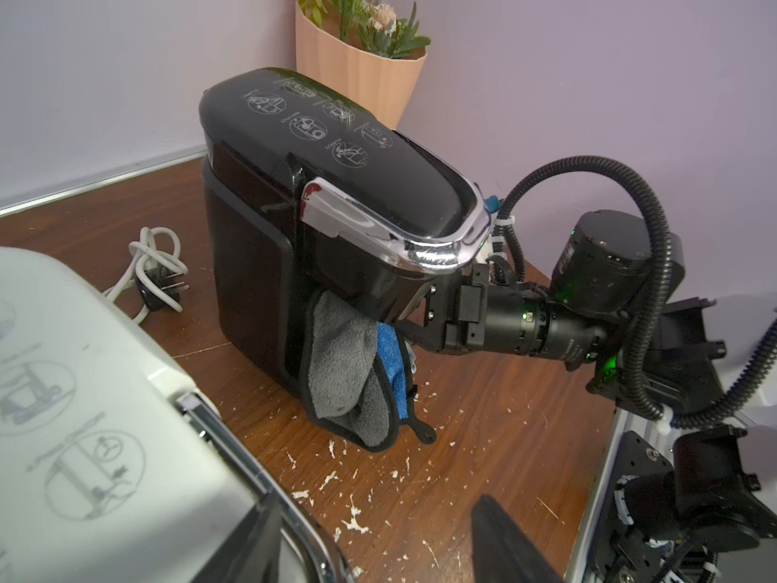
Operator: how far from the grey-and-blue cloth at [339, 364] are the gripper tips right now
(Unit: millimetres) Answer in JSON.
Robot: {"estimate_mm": 155}
